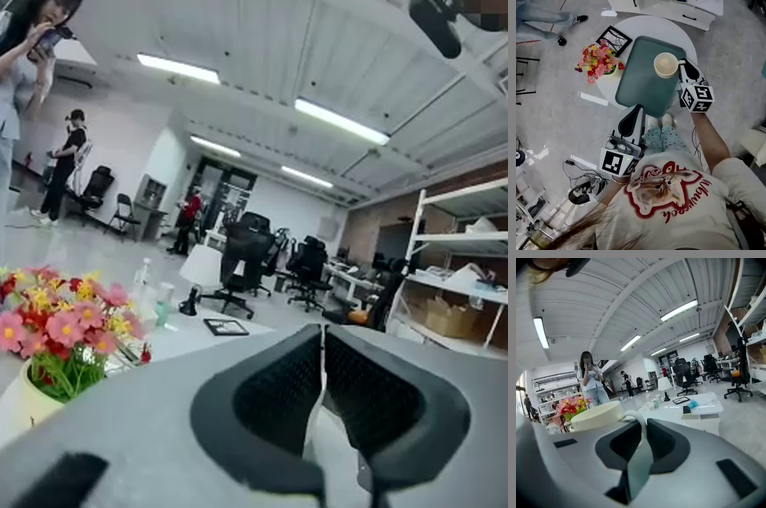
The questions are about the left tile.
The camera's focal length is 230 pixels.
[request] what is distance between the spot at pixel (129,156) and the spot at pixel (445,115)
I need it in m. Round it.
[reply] roughly 5.49 metres
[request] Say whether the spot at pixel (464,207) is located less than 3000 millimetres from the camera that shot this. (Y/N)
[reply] Y
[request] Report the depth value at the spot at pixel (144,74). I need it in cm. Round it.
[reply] I'd say 337 centimetres.
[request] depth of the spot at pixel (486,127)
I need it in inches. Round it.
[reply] Around 58 inches.
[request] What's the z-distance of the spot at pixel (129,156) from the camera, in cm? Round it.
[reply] Roughly 438 centimetres from the viewpoint.
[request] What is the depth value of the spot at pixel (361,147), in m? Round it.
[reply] Approximately 3.27 metres.
